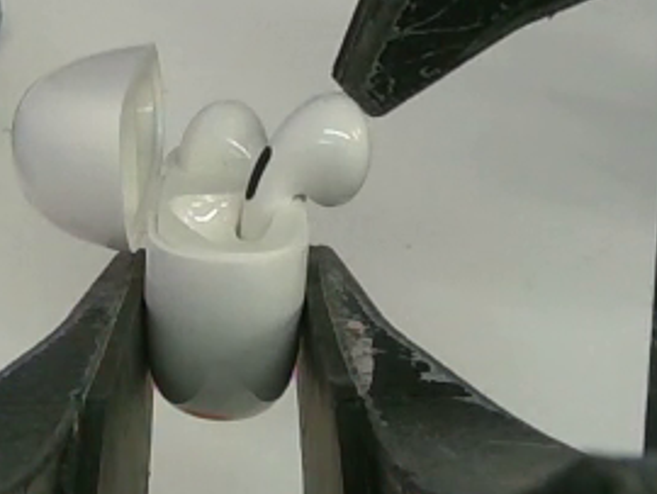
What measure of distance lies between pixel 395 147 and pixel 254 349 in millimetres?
372

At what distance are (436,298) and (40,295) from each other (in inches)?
6.57

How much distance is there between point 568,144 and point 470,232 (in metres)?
0.09

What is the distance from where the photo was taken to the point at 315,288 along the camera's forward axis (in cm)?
12.4

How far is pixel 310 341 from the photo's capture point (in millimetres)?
123

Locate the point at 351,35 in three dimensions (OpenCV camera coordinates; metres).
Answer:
(0.003, -0.033, 0.145)

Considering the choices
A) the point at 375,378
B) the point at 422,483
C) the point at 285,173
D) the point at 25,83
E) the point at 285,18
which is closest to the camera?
the point at 422,483

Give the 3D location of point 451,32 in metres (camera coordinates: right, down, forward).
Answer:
(0.019, -0.033, 0.147)

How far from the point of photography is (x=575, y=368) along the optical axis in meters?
0.40

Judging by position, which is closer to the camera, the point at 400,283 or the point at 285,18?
the point at 400,283

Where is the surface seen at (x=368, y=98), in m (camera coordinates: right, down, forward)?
(0.006, -0.024, 0.152)

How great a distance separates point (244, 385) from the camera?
0.386 ft

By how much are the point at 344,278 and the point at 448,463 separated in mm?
59

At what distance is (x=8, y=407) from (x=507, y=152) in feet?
1.39

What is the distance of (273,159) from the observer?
4.88 inches

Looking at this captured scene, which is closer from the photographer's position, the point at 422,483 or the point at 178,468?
the point at 422,483

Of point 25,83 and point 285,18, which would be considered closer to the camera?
point 25,83

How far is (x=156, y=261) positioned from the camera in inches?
4.40

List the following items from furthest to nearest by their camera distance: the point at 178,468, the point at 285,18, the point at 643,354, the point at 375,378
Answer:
1. the point at 285,18
2. the point at 643,354
3. the point at 178,468
4. the point at 375,378

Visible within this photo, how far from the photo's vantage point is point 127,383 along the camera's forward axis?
0.10 m

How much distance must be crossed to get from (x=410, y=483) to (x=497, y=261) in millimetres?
375

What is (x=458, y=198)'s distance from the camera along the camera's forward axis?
45.9 cm

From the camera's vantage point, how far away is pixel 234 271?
109 millimetres
